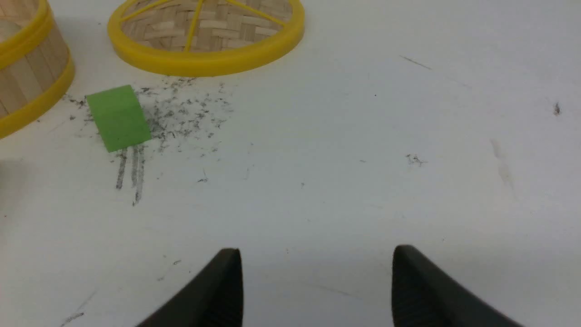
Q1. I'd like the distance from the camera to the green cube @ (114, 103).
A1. It's 28.4cm away.

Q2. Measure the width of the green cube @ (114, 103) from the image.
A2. Just about 3.2cm.

